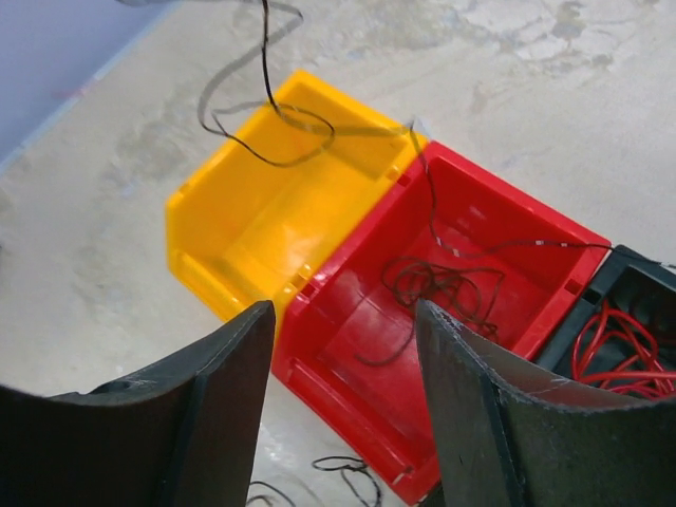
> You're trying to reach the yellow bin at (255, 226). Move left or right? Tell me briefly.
My answer: left.
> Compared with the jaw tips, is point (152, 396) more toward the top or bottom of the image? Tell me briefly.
Point (152, 396) is closer to the bottom edge than the jaw tips.
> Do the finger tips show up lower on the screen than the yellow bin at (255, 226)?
Yep.
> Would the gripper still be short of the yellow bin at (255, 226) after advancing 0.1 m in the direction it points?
yep
